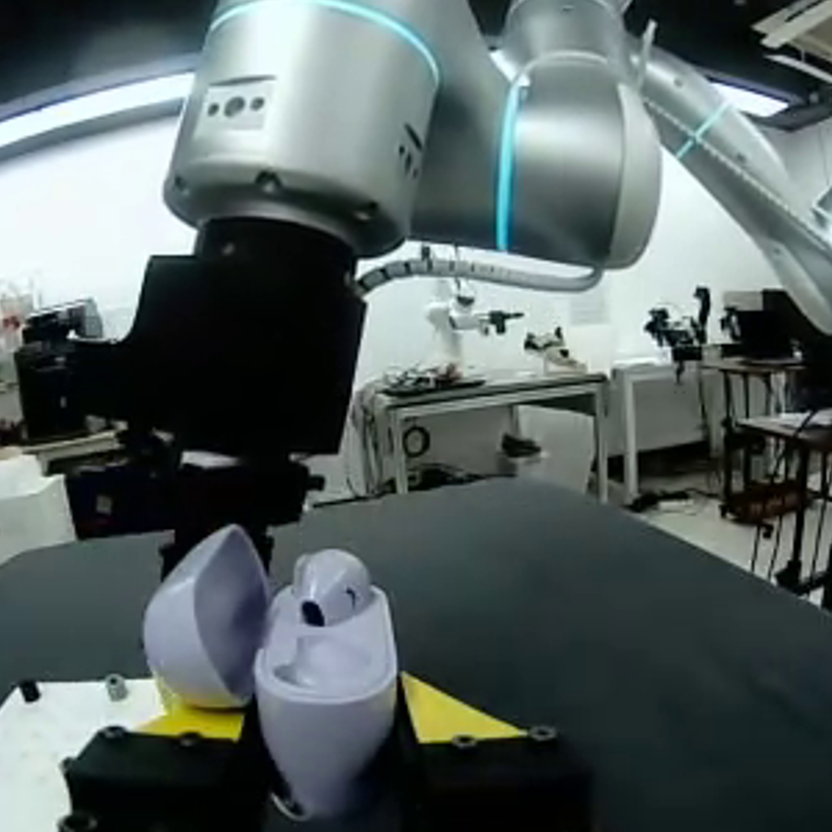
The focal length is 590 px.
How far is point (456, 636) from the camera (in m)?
0.35
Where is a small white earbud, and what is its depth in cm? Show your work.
Position in the image: (331, 586)
Edges: (292, 587), (370, 587)
Size in pixels = 370 − 292 = 78 px
Real size ≈ 1.5 cm
Distance = focal length × real size ÷ size in pixels = 590 × 1.5 ÷ 78 = 11.3 cm
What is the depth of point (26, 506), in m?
1.95
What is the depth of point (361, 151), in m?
0.17
